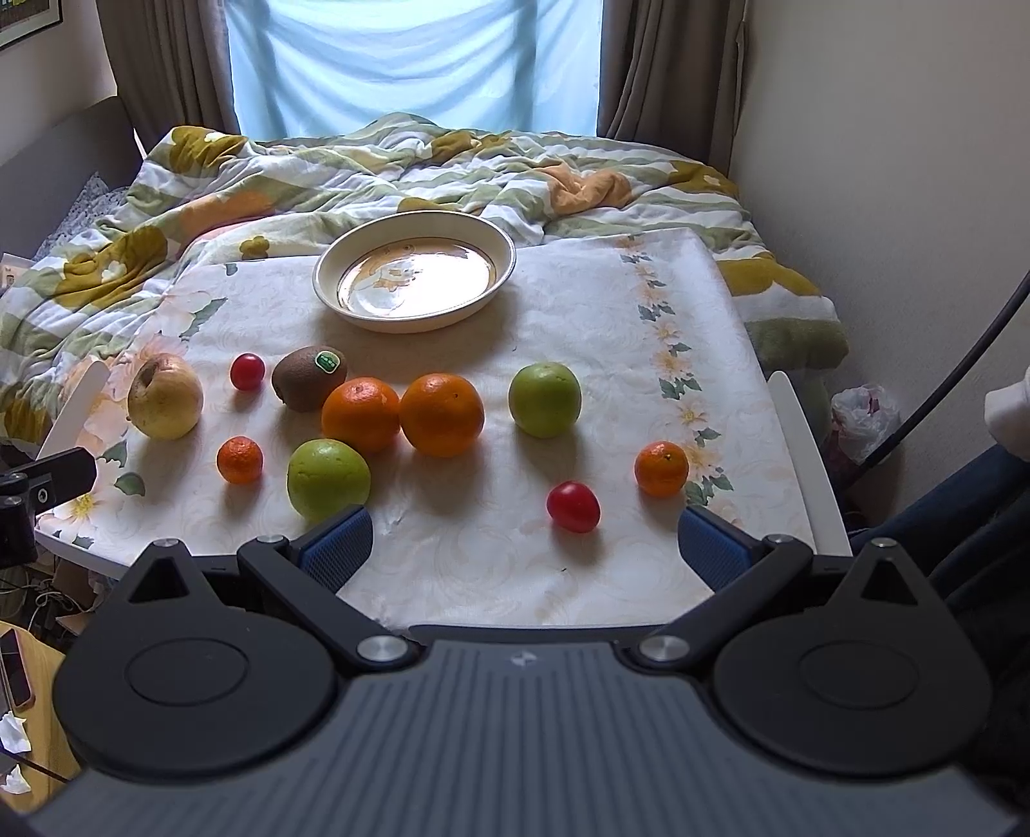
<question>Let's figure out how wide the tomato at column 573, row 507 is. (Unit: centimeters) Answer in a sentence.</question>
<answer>The breadth of the tomato at column 573, row 507 is about 2.9 cm.</answer>
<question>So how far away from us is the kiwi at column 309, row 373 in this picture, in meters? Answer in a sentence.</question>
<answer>The estimated depth of the kiwi at column 309, row 373 from the camera is 0.330 m.</answer>
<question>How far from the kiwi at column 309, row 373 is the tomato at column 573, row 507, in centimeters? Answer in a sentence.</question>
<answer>The 3D distance between the tomato at column 573, row 507 and the kiwi at column 309, row 373 comes to 21.1 cm.</answer>
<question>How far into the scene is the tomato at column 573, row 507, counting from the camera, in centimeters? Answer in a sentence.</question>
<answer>Along the camera's viewing axis, the tomato at column 573, row 507 is 28.3 cm out.</answer>
